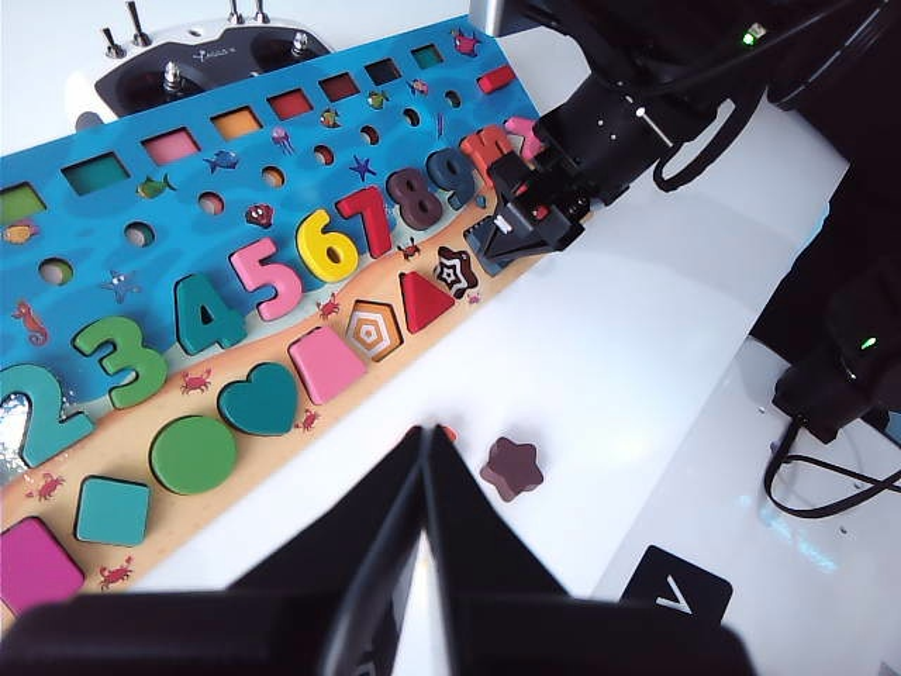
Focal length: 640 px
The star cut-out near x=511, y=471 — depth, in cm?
36.7 cm.

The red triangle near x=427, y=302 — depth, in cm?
40.3 cm.

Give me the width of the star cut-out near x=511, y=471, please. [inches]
1.4 in.

